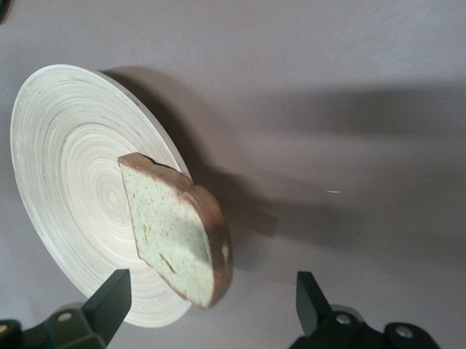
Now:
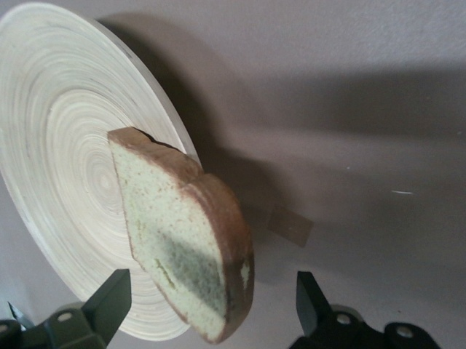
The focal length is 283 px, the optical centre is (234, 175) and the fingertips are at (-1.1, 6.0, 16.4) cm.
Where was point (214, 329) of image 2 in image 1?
[206, 297]
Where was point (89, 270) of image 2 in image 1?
[98, 274]
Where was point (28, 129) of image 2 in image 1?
[45, 156]
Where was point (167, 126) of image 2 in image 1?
[165, 151]
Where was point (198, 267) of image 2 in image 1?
[192, 252]
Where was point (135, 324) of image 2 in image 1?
[141, 316]
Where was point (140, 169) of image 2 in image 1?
[146, 185]
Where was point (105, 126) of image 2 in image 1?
[114, 152]
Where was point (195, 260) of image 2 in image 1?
[190, 247]
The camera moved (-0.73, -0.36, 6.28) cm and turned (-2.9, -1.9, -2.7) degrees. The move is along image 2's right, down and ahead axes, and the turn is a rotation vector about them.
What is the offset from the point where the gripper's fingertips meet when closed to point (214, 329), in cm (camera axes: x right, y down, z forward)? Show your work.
In image 1: (206, 297)
Lens distortion: small
Corrected for the turn = (206, 297) rotated by (2.9, 1.9, 2.7) degrees = (211, 279)
Shift in y = 279 − 329 = -50 px
Pixels from centre = 279 − 175 = 104 px
Depth = (focal length × move down − pixels from centre × move ahead) ÷ shift = (283 × (-0.36) − 104 × 6.28) ÷ (-50) = (-101.88 − 653.12) ÷ (-50) = -755 ÷ (-50) = 15.1 cm
Right of the camera = (x − centre x) × depth ÷ focal length = (214 − 234) × 15.1 ÷ 283 = -1.1 cm
Down from the camera = (y − centre y) × depth ÷ focal length = (329 − 175) × 15.1 ÷ 283 = 8.2 cm
From the fingertips = (right, down, depth) − fingertips = (-1.1, 8.2, 15.1) − (-1.1, 6.0, 16.4) = (0.0, 2.2, -1.3) cm
Between the fingers? no
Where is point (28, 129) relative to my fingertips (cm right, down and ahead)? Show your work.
In image 1: (45, 156)
Lens distortion: small
Corrected for the turn = (45, 156) rotated by (2.9, 1.9, 2.7) degrees = (59, 134)
Shift in x = 59 − 28 = 31 px
Pixels from centre = 59 − 234 = -175 px
Depth = (focal length × move right − pixels from centre × move ahead) ÷ shift = (283 × (-0.73) − (-175) × 6.28) ÷ 31 = (-206.59 − (-1099)) ÷ 31 = 892.41 ÷ 31 = 28.8 cm
Right of the camera ≈ -21.4 cm
Down from the camera ≈ -4.8 cm
From the fingertips = (right, down, depth) − fingertips = (-21.4, -4.8, 28.8) − (-1.1, 6.0, 16.4) = (-20.3, -10.8, 12.4) cm
Between the fingers? no
